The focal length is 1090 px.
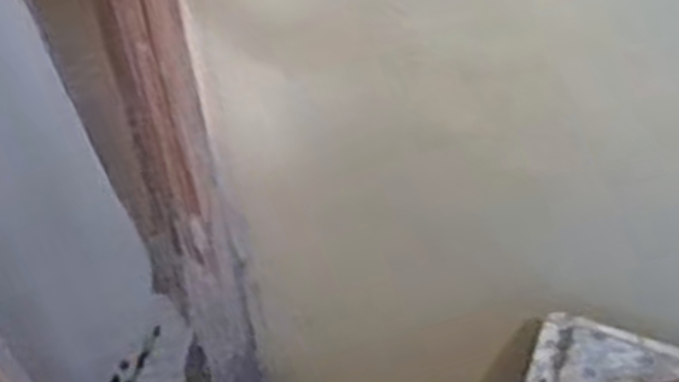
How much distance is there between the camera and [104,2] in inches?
36.65

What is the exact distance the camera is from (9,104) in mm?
927

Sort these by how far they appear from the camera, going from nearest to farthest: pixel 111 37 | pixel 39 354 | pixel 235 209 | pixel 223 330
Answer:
1. pixel 111 37
2. pixel 39 354
3. pixel 235 209
4. pixel 223 330

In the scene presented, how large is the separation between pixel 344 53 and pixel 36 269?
0.378m

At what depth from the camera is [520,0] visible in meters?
0.982

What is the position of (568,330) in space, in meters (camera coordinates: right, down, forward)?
(0.226, 0.138, 1.090)

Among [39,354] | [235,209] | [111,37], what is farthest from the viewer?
[235,209]

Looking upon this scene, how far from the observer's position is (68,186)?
1042 mm

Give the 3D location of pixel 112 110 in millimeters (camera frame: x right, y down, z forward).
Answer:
(-220, -79, 1047)

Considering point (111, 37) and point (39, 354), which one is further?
point (39, 354)

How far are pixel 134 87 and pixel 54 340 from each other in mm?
309

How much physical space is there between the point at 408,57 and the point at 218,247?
379 mm

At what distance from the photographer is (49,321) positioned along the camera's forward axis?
1131mm

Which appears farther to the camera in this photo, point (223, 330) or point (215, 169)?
point (223, 330)

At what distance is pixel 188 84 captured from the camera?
1.070 m

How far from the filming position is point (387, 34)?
1.054m

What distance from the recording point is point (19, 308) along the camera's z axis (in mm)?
1092

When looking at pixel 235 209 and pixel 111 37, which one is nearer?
pixel 111 37

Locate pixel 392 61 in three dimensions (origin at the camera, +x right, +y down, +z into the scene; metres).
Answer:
(0.051, -0.126, 1.080)

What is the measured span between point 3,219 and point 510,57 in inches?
19.59

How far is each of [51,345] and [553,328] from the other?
52.7 centimetres

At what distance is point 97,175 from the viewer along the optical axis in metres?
1.074

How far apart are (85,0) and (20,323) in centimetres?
36.3
